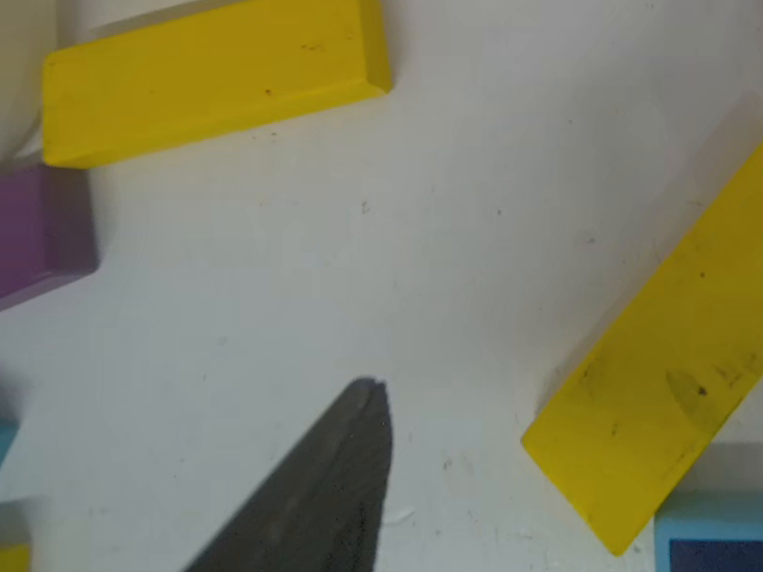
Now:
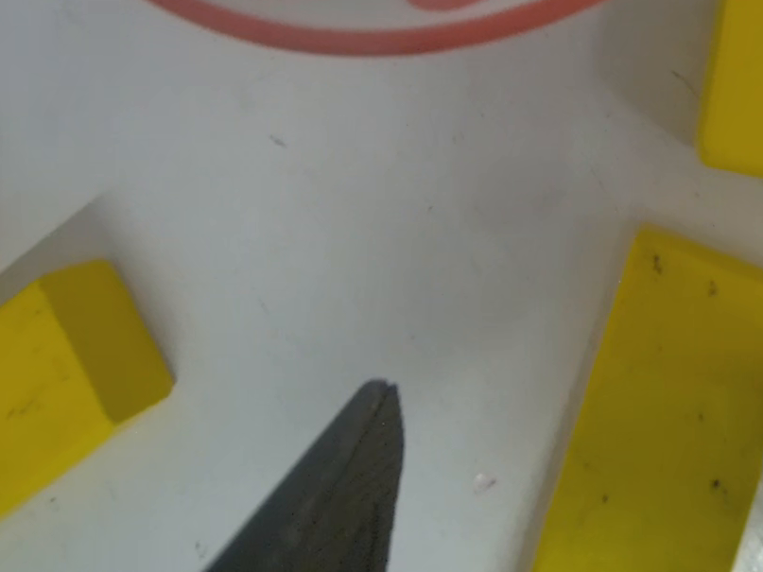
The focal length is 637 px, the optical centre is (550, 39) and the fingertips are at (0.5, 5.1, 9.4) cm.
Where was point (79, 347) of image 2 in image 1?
[364, 24]
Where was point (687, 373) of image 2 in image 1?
out of view
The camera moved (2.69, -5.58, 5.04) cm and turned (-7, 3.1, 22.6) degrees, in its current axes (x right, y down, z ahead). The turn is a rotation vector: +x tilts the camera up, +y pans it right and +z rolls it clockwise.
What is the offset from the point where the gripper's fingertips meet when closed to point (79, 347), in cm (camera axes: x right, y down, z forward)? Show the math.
In image 1: (364, 24)
Lens distortion: small
Without the rotation = (364, 24) rotated by (7, -3.1, -22.6) degrees = (320, 28)
Disparity in y = 28 − 347 = -319 px
Pixels from centre = 28 − 39 = -11 px
Depth = (focal length × move down − pixels from centre × move ahead) / disparity = (637 × (-5.58) − (-11) × 5.04) / (-319) = (-3554.46 − (-55.44)) / (-319) = -3499.02 / (-319) = 11.0 cm
Right of the camera ≈ -8.3 cm
Down from the camera ≈ 4.9 cm
From the fingertips = (right, down, depth) − fingertips = (-8.3, 4.9, 11.0) − (0.5, 5.1, 9.4) = (-8.8, -0.2, 1.6) cm
If I closed now, would that point be between the fingertips? no
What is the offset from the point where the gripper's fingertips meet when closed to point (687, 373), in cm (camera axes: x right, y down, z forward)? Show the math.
In image 1: out of view, so can't triangulate
Depth by eye ≈ 9.9 cm
Right of the camera ≈ 2.1 cm
Down from the camera ≈ 4.9 cm
From the fingertips = (right, down, depth) − fingertips = (2.1, 4.9, 9.9) − (0.5, 5.1, 9.4) = (1.6, -0.2, 0.5) cm
If I closed now, would that point be between the fingertips? maybe
